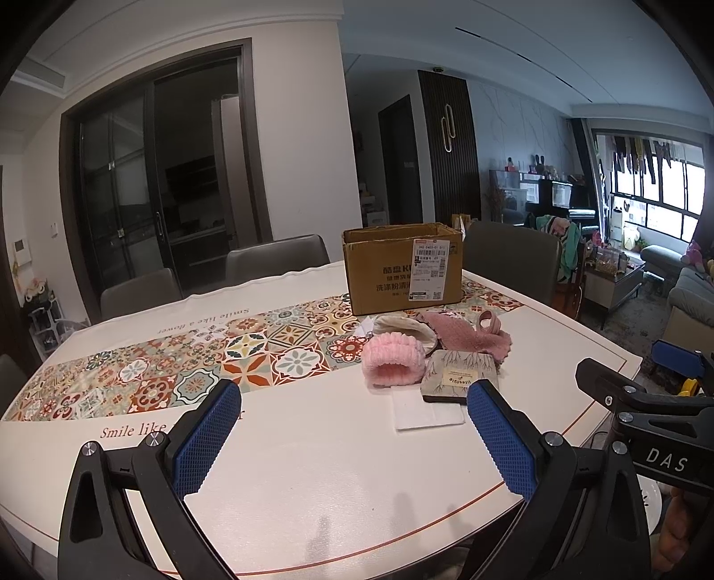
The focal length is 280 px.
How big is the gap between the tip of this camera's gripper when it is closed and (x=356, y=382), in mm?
248

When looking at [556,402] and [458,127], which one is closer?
[556,402]

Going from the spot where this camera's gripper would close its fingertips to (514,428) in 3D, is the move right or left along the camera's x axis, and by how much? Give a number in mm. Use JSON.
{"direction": "right", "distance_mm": 51}

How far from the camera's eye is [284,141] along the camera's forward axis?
1.400 meters

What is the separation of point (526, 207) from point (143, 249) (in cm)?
418.9

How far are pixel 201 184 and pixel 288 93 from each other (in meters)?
2.457

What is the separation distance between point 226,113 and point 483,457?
2.073 meters

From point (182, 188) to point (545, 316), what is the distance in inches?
159.28

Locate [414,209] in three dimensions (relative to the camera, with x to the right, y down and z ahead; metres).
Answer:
(0.743, -1.159, 3.185)

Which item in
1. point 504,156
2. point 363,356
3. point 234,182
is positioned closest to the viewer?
point 363,356

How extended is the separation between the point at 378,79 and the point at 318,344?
3.286 metres

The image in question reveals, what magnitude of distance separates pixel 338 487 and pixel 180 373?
0.362m

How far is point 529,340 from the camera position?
0.390 m

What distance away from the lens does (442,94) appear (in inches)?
87.13

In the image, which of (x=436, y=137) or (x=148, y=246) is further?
(x=436, y=137)

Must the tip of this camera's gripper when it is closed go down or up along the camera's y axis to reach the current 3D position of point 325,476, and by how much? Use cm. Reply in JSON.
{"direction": "down", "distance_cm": 13.7}

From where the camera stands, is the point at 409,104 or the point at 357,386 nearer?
the point at 357,386

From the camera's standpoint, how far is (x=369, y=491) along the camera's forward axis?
21.3 centimetres

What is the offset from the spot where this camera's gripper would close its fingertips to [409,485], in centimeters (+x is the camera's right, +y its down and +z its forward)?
(5.2, 13.6, 8.3)

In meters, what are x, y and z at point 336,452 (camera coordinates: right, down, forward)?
(-0.019, 0.158, 0.261)

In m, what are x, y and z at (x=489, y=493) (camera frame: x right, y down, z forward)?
(0.125, 0.174, 0.185)

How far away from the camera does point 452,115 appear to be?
2.333 m

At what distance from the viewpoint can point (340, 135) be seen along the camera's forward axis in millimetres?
1486

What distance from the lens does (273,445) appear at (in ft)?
0.902

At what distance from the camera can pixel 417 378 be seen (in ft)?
1.104

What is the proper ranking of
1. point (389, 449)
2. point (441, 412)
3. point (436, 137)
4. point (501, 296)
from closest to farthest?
1. point (389, 449)
2. point (441, 412)
3. point (501, 296)
4. point (436, 137)

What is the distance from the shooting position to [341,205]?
166.2cm
